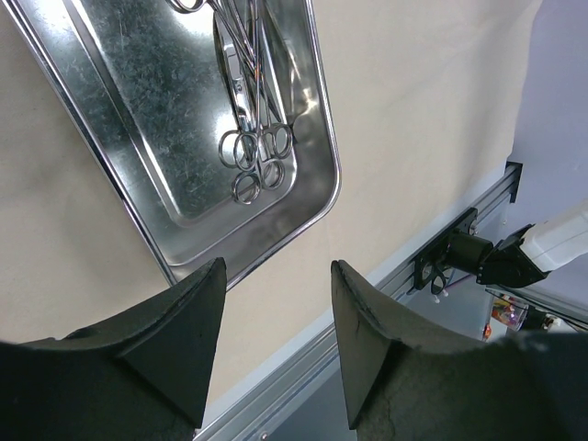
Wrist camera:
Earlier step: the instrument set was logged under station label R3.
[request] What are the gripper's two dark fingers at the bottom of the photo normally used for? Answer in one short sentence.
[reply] They are used to grasp and hold objects.
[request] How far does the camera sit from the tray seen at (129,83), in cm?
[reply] 20.7 cm
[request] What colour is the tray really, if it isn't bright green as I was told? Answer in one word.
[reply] Silver
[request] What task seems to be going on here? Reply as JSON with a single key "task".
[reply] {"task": "handling surgical-style instruments in a metal tray"}
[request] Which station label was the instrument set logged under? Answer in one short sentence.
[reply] The instrument set was logged under station label R3.
